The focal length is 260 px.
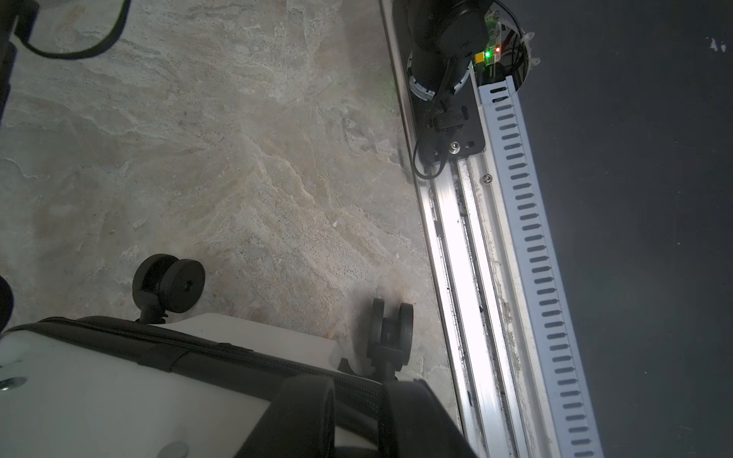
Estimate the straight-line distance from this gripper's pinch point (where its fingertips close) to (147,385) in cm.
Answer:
11.4

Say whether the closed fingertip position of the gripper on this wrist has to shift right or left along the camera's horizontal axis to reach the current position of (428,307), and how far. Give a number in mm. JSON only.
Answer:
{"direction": "right", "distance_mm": 78}

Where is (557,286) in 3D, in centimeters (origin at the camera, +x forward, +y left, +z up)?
(27.5, -21.4, -5.1)

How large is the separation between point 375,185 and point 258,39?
0.25 metres

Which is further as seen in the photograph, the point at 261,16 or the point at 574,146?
the point at 261,16

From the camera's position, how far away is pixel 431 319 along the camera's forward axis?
0.939 ft

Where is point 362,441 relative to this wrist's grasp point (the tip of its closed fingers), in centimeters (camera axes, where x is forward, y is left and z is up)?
(-3.3, -0.1, 0.3)

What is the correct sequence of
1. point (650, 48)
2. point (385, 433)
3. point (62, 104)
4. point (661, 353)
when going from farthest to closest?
point (62, 104) → point (650, 48) → point (661, 353) → point (385, 433)

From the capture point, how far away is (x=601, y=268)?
0.27 m

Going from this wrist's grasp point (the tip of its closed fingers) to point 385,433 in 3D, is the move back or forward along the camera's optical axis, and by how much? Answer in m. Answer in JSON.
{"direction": "back", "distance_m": 0.030}

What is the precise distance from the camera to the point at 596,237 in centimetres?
27.6

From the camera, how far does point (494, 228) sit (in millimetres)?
287

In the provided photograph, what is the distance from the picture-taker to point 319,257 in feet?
1.00

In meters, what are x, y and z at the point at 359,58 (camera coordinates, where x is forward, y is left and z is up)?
(0.324, 0.000, 0.211)

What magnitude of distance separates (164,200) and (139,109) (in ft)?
0.42

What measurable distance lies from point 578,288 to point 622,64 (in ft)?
0.80

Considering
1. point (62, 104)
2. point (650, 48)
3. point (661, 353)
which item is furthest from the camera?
point (62, 104)

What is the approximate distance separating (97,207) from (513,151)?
52.9cm

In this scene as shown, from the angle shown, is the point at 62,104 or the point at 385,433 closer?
the point at 385,433

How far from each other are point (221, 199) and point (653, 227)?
490mm

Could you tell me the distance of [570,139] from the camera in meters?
0.29

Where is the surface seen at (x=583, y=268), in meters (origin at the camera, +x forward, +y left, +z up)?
(0.274, -0.242, -0.032)

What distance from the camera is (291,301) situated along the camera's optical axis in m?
0.30

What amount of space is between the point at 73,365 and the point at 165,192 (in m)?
0.24

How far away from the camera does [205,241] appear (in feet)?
1.05

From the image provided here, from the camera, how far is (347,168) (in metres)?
0.31
